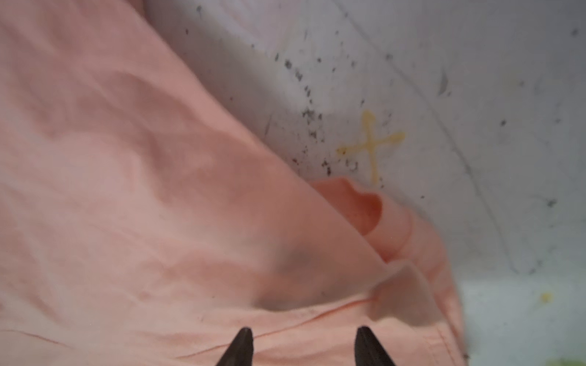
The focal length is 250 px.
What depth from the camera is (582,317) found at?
9.5 centimetres

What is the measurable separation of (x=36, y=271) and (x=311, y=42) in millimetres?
167

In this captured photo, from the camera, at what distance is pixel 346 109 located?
9.6 centimetres

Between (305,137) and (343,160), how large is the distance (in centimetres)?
1.7

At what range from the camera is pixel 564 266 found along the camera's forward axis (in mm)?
92

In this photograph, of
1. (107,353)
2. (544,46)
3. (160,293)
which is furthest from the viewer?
(107,353)

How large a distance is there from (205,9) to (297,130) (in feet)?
0.175

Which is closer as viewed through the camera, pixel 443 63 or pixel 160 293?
pixel 443 63

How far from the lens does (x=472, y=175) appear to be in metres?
0.092

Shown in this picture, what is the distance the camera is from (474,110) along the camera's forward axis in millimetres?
88

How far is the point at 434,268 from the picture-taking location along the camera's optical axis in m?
0.099

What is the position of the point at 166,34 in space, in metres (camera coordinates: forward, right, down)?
(0.101, -0.048, -0.053)

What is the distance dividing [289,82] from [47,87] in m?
0.085

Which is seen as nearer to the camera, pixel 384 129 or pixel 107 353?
pixel 384 129

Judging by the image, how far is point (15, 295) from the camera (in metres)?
0.136

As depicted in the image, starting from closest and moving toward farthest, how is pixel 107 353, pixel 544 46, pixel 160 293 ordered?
pixel 544 46 < pixel 160 293 < pixel 107 353

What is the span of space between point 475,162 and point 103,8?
0.462 ft

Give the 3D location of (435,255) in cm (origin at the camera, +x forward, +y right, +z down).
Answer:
(9.9, 6.0, 2.9)

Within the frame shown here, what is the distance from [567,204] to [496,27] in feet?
0.220

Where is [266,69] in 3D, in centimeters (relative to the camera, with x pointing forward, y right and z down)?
(9.9, -1.0, -4.0)

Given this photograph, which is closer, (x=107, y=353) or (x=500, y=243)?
(x=500, y=243)

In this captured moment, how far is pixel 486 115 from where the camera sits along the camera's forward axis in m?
0.088

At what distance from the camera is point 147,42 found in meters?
0.092
